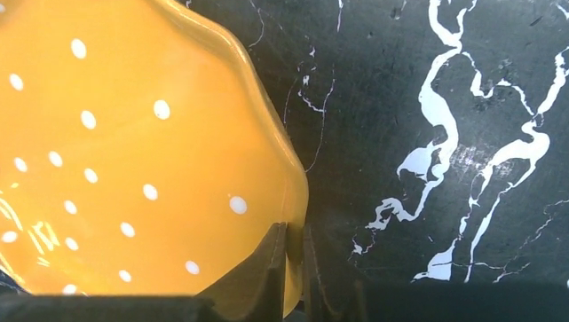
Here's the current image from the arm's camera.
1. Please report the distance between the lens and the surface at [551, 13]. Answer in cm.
15.9 cm
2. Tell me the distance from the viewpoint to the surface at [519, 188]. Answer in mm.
182 mm
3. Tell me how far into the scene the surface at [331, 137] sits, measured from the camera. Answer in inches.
7.8 in
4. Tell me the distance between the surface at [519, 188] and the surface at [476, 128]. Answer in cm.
3.8 cm
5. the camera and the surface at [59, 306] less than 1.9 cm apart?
no
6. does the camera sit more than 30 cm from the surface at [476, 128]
no
